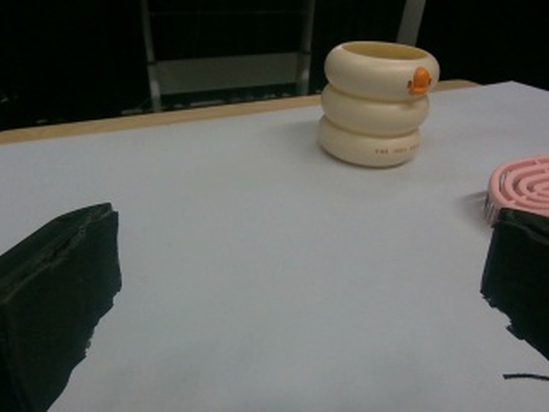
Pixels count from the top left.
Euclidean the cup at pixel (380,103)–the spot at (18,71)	1.659 metres.
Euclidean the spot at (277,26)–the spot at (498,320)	1.797 metres.
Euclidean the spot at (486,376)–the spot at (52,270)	0.200 metres.
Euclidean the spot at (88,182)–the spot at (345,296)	0.235 metres.
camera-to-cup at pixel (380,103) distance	0.325 metres.
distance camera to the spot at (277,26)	1.757 metres.
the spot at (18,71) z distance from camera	1.461 metres.
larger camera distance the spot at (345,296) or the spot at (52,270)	The spot at (345,296).
